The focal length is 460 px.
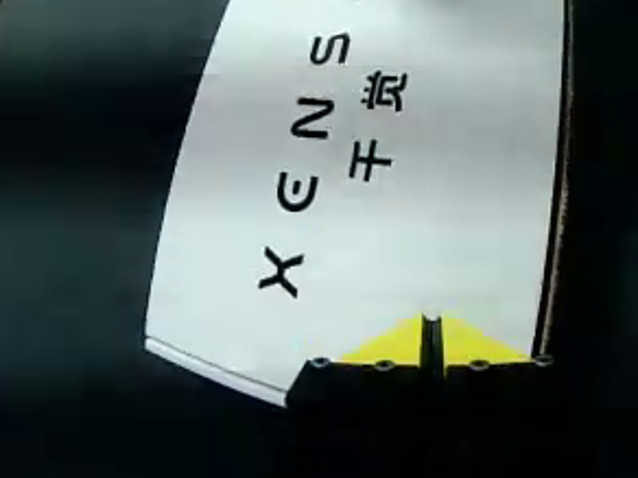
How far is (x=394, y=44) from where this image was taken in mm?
134

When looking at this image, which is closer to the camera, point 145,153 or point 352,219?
point 352,219

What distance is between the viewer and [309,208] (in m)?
0.137

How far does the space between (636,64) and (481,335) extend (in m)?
0.133

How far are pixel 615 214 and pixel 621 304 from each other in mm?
34

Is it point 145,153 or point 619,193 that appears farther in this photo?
point 145,153

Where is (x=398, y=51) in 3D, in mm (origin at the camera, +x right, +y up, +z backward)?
(23, 58, -133)

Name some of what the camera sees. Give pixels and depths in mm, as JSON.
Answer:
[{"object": "box", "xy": [376, 121], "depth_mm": 132}]

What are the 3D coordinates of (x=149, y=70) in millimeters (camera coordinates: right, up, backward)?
(-105, 93, -251)

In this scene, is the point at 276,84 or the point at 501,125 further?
the point at 276,84

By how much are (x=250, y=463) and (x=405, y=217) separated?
14.3 cm

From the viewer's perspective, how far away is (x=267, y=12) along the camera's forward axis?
0.516 ft

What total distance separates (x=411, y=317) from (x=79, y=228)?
22.6 centimetres

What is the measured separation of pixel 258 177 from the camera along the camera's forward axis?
146mm

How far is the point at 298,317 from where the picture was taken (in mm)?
134

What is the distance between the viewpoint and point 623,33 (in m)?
0.146

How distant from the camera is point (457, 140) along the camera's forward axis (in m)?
0.122

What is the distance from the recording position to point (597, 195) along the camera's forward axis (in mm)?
148
